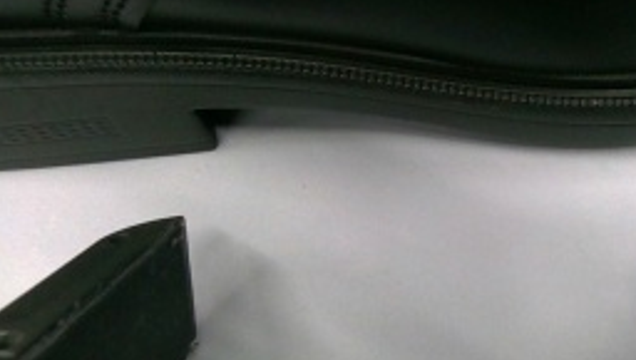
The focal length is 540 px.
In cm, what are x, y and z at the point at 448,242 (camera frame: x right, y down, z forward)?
(3.2, 1.5, 12.8)

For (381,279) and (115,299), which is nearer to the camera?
(115,299)

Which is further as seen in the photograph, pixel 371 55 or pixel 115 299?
pixel 371 55

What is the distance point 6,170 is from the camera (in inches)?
5.95

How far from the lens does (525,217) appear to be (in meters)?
0.128

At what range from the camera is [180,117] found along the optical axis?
126 mm

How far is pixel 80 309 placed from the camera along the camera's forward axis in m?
0.065

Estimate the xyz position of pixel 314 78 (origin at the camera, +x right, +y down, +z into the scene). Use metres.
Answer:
(0.000, -0.020, 0.108)

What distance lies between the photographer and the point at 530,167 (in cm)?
13.2

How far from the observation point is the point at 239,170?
0.143 m

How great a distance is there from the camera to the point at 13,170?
0.496 feet

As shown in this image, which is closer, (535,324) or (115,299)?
(115,299)

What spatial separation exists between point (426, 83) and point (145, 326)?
0.224 feet

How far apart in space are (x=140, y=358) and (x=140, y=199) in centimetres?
7.2

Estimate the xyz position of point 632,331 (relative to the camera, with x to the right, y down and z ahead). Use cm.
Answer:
(7.3, 3.5, 11.5)

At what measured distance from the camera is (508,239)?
0.415 ft

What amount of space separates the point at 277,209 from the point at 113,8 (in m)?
0.058

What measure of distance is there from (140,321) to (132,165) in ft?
0.256

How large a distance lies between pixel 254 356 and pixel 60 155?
0.229 feet

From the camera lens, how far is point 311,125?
14.6 centimetres
